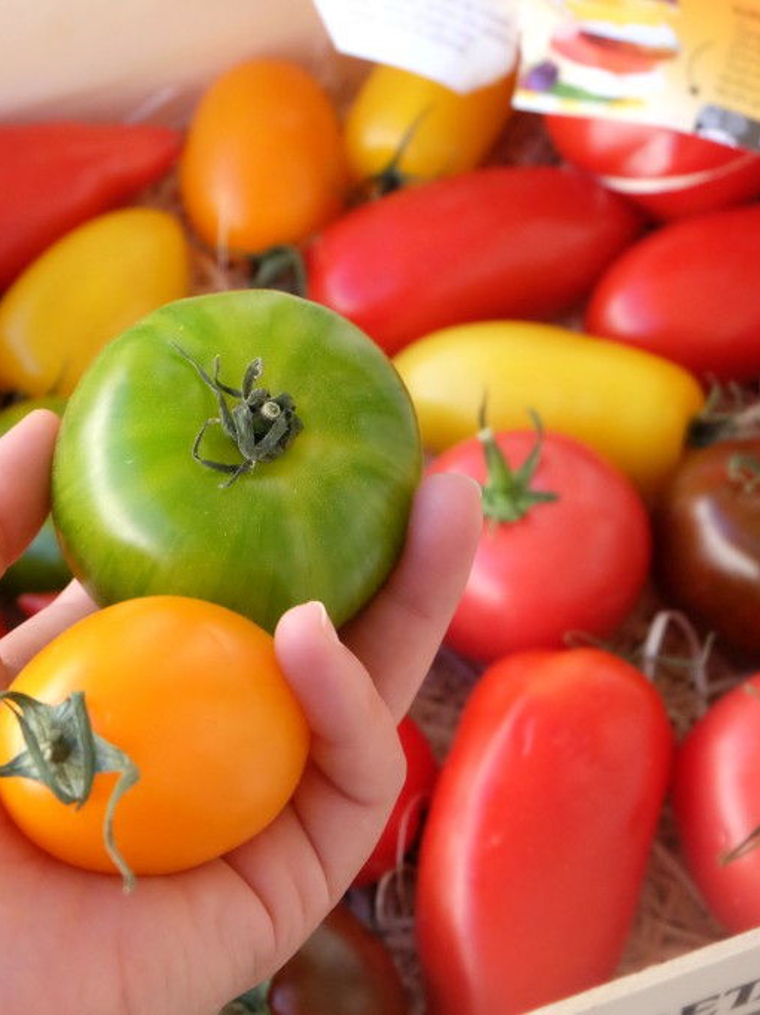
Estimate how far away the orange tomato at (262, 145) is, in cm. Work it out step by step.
Edge pixels: (260, 58), (260, 254)
Actual size ≈ 6.4 cm
Size in pixels = 254 - 58 = 196 px
Focal length ≈ 1620 px
Distance = focal length * actual size / size in pixels = 1620 * 6.4 / 196 = 52.9 cm
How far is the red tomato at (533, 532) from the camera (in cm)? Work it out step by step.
Edge pixels: (487, 428), (487, 664)
Actual size ≈ 6.3 cm
Size in pixels = 664 - 428 = 236 px
Distance = focal length * actual size / size in pixels = 1620 * 6.3 / 236 = 43.2 cm
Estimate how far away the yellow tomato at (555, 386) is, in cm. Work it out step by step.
Edge pixels: (393, 358), (694, 419)
Actual size ≈ 9.1 cm
Size in pixels = sqrt((694 - 393)^2 + (419 - 358)^2) = 307 px
Distance = focal length * actual size / size in pixels = 1620 * 9.1 / 307 = 48.0 cm
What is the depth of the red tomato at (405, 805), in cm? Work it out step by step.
Edge pixels: (410, 716), (363, 887)
Actual size ≈ 4.6 cm
Size in pixels = sqrt((410 - 363)^2 + (887 - 716)^2) = 177 px
Distance = focal length * actual size / size in pixels = 1620 * 4.6 / 177 = 42.1 cm
